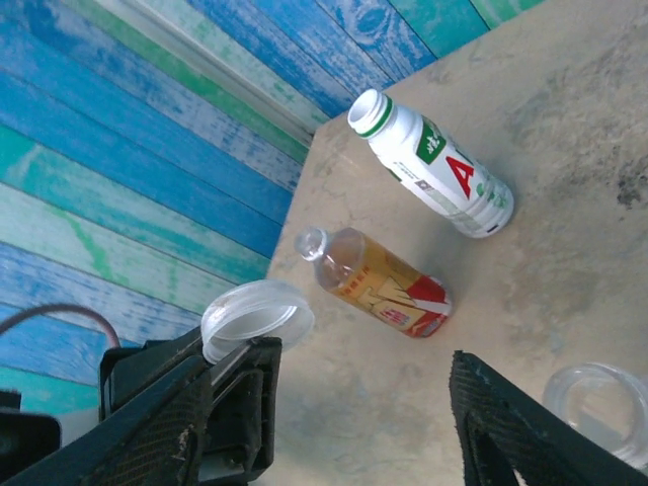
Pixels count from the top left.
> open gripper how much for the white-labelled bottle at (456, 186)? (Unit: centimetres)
About 5.7 cm
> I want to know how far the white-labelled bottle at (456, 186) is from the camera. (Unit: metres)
About 0.366 m
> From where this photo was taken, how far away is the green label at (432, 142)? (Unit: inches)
About 13.5 in
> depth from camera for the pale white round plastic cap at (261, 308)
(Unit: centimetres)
About 13.9 cm
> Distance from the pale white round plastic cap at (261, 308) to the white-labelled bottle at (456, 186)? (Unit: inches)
About 11.0 in
